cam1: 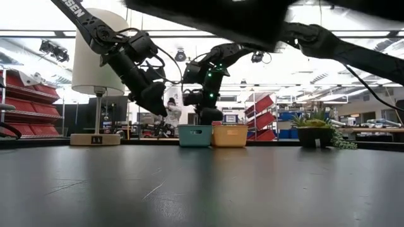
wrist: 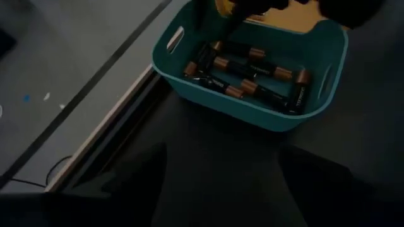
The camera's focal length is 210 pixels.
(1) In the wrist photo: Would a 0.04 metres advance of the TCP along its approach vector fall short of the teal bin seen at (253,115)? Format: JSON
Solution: {"result": true}
